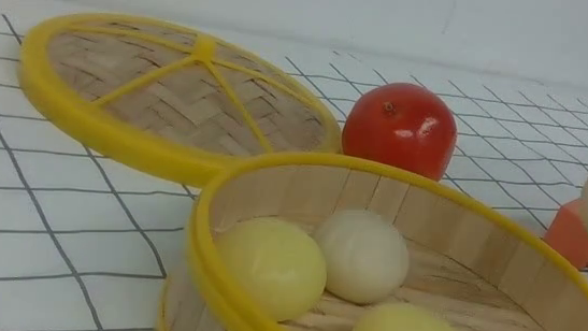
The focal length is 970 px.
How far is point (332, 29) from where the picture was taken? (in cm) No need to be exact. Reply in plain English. The camera is separated from point (332, 29) by 90 centimeters.
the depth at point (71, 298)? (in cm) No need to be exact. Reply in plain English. Along the camera's viewing axis, point (71, 298) is 44 centimeters out.
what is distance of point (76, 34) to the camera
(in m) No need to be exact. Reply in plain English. Point (76, 34) is at a depth of 0.64 meters.
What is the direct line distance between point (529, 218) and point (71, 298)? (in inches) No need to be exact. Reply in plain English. Straight-line distance, point (529, 218) to point (71, 298): 16 inches.
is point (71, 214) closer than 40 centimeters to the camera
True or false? false
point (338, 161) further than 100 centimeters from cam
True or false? false
